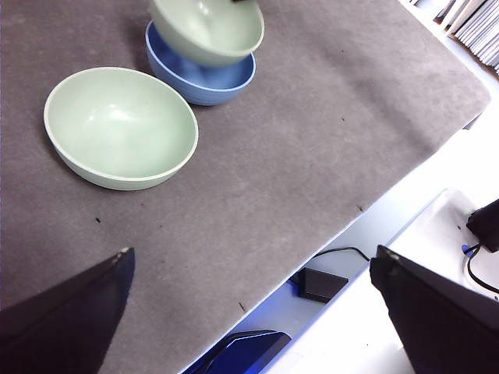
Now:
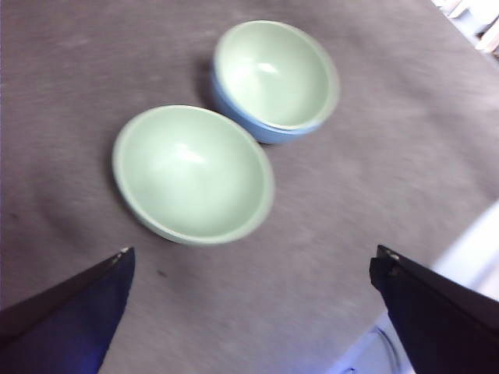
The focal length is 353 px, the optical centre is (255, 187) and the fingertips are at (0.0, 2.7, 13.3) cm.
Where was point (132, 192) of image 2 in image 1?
[63, 146]
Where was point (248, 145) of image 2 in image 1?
[178, 101]
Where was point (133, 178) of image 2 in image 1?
[65, 133]
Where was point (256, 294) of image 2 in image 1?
[191, 234]
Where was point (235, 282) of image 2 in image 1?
[171, 225]
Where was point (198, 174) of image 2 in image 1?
[129, 131]
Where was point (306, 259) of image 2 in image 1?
[241, 205]
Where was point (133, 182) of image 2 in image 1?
[66, 137]
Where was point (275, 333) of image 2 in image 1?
[210, 265]
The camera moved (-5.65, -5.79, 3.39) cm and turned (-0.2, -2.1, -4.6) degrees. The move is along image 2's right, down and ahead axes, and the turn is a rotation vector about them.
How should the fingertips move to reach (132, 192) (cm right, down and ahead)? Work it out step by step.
Match in image 1: (63, 146)
Lens distortion: small
Without the rotation = (63, 146) rotated by (0.2, 2.1, 4.6) degrees = (83, 131)
Disparity in y = 131 - 192 = -61 px
Pixels from centre = 131 - 187 = -56 px
Depth = (focal length × move down - pixels from centre × move ahead) / disparity = (353 × (-5.79) - (-56) × 3.39) / (-61) = (-2043.87 - (-189.84)) / (-61) = -1854.03 / (-61) = 30.4 cm
Right of the camera = (x - centre x) × depth / focal length = (132 - 255) × 30.4 / 353 = -10.6 cm
Down from the camera = (y - centre y) × depth / focal length = (192 - 187) × 30.4 / 353 = 0.4 cm
Offset = (right, down, depth) - fingertips = (-10.6, 0.4, 30.4) - (0.0, 2.7, 13.3) = (-10.6, -2.3, 17.1) cm
Between the fingers? no
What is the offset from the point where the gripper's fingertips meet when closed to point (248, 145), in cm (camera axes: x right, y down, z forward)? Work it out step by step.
Match in image 1: (178, 101)
Lens distortion: small
Without the rotation = (178, 101) rotated by (0.2, 2.1, 4.6) degrees = (199, 95)
Disparity in y = 95 - 145 = -50 px
Pixels from centre = 95 - 187 = -92 px
Depth = (focal length × move down - pixels from centre × move ahead) / disparity = (353 × (-5.79) - (-92) × 3.39) / (-50) = (-2043.87 - (-311.88)) / (-50) = -1731.99 / (-50) = 34.6 cm
Right of the camera = (x - centre x) × depth / focal length = (248 - 255) × 34.6 / 353 = -0.7 cm
Down from the camera = (y - centre y) × depth / focal length = (145 - 187) × 34.6 / 353 = -4.1 cm
Offset = (right, down, depth) - fingertips = (-0.7, -4.1, 34.6) - (0.0, 2.7, 13.3) = (-0.7, -6.8, 21.3) cm
Between the fingers? no
